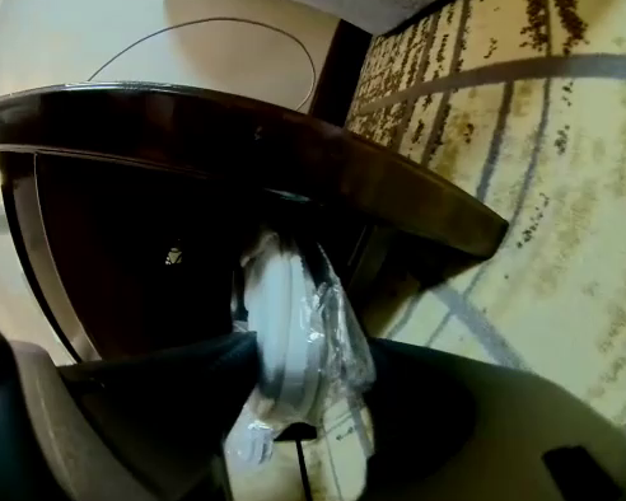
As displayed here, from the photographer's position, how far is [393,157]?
2.95 inches

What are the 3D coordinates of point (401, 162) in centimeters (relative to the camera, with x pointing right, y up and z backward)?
(4.0, 3.9, -7.6)

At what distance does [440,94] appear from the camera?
0.572 ft

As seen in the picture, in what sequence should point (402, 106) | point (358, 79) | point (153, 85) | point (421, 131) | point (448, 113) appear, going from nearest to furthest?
point (153, 85) → point (448, 113) → point (421, 131) → point (402, 106) → point (358, 79)

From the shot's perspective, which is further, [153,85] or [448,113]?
[448,113]

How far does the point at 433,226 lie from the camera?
0.313 ft

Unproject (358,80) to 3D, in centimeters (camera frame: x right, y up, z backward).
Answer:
(14.0, 50.5, -45.0)

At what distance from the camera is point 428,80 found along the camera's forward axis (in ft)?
0.636

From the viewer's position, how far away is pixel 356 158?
0.072m

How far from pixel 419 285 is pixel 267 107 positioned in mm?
194

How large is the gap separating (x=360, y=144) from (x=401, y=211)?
38 millimetres

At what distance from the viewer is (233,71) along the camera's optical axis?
0.385 m

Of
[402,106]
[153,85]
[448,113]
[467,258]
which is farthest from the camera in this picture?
[402,106]

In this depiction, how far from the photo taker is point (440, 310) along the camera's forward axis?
0.151 metres

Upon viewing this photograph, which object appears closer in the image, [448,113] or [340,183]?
[340,183]

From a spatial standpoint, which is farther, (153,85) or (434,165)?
(434,165)

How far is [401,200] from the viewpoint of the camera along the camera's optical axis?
84 millimetres

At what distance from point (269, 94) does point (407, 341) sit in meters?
0.629

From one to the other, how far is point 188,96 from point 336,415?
363 millimetres

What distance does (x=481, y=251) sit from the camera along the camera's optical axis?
0.375ft

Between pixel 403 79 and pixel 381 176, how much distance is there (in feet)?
1.111

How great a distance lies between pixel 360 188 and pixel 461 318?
0.140 metres

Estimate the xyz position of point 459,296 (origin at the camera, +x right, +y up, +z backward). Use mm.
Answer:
(122, -40, -137)
